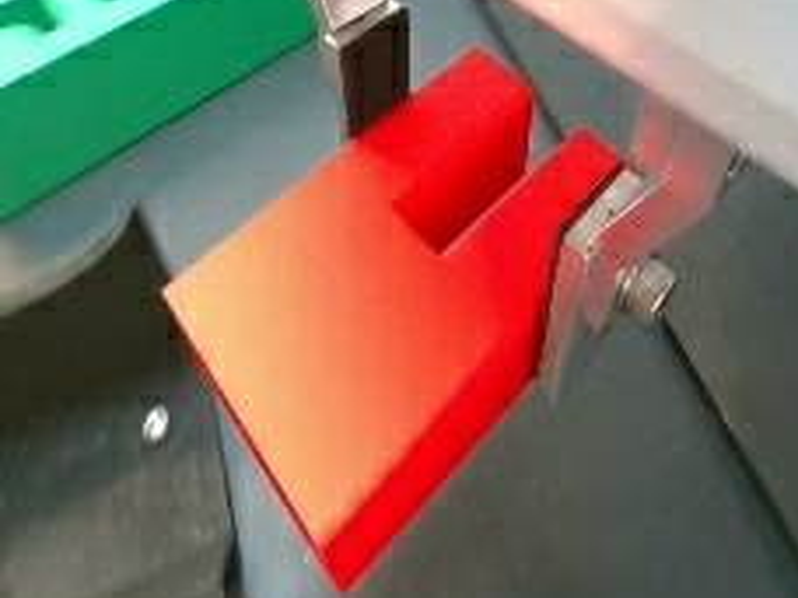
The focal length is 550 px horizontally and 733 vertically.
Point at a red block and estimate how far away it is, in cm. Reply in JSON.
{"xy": [372, 326], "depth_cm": 12.4}
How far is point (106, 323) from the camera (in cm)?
21.6
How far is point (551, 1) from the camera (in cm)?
7.6
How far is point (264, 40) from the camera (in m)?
0.338
